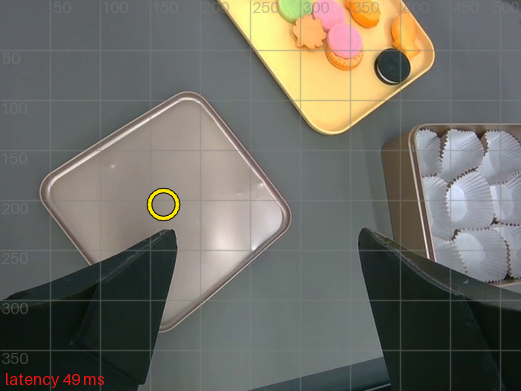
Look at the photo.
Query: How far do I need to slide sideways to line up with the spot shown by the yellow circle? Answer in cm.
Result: 10.5 centimetres to the left.
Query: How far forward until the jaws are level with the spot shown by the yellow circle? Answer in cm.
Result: 11.9 centimetres.
